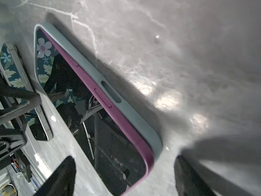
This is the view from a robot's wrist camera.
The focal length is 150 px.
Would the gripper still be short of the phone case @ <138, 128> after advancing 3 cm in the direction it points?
no
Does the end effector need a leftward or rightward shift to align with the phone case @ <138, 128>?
right
